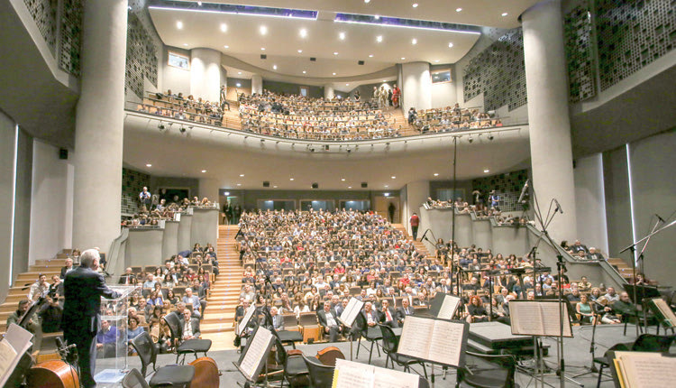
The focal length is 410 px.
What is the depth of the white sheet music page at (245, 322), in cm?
481.8
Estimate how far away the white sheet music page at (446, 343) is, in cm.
316.2
